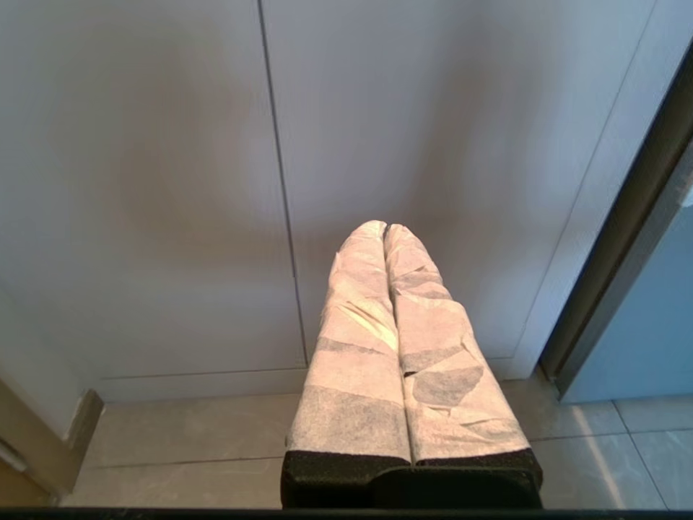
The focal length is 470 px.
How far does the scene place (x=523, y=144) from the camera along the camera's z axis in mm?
700

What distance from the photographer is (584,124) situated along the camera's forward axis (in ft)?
2.248

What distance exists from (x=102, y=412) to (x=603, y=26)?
122.0cm

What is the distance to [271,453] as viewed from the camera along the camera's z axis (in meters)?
1.050

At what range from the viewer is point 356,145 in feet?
2.227

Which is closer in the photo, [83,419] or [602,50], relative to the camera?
[602,50]

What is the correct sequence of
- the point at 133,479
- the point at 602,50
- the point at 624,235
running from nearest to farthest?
the point at 602,50
the point at 624,235
the point at 133,479

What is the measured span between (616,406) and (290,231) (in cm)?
89.5

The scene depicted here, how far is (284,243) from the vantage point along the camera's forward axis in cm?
80.0

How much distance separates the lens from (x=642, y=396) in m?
1.103

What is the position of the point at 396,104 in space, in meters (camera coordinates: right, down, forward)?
(0.065, -0.209, 0.638)

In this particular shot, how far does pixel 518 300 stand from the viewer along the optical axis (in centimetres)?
95.6

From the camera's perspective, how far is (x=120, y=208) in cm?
71.7

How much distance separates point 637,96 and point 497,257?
1.074ft

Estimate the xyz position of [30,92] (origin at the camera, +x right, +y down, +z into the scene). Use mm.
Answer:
(-392, -207, 581)

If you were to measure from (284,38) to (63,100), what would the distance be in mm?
289

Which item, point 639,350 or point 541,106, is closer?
point 541,106
